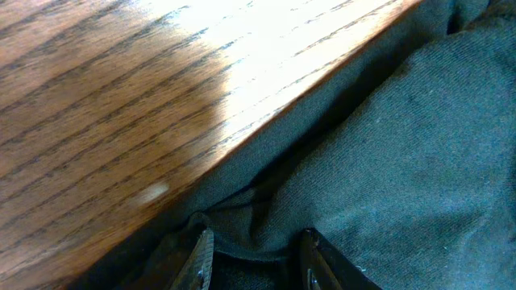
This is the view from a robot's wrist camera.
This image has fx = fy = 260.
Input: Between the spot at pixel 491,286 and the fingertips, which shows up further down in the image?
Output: the spot at pixel 491,286
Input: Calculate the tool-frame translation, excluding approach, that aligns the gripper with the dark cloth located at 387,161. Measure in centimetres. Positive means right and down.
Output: [+5.4, -1.8]
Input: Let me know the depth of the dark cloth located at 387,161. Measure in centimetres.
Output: 10.9
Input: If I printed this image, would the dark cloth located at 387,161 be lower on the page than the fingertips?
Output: no
